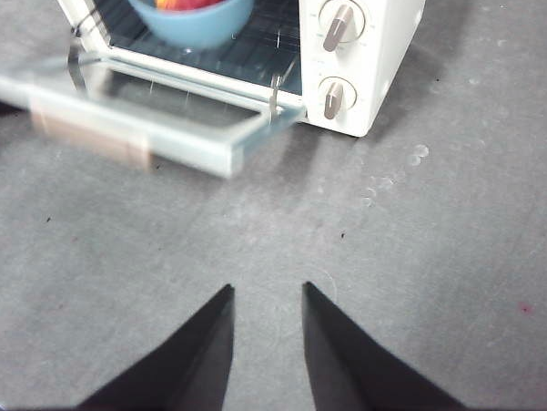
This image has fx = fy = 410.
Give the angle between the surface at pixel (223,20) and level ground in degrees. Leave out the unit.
77

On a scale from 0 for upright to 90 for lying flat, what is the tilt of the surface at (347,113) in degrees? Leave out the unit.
5

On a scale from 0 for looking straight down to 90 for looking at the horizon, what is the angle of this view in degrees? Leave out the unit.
32

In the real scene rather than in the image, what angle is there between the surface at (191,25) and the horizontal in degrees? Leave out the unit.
77

